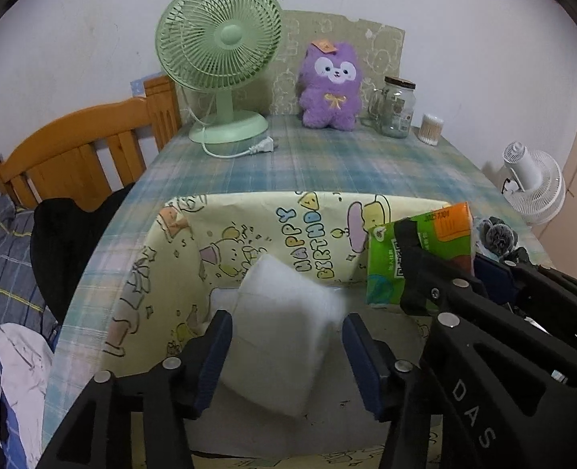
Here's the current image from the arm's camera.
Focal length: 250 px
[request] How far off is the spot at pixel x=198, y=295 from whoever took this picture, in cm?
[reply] 16.5 cm.
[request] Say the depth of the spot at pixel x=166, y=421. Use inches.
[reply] 1.7 in.
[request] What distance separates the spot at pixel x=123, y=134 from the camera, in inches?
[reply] 20.4 in.
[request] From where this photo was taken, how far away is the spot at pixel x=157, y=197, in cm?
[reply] 31.4 cm.
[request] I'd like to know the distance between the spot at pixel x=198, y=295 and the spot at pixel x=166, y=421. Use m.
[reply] 0.125 m.
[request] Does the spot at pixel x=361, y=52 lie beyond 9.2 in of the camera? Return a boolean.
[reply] True
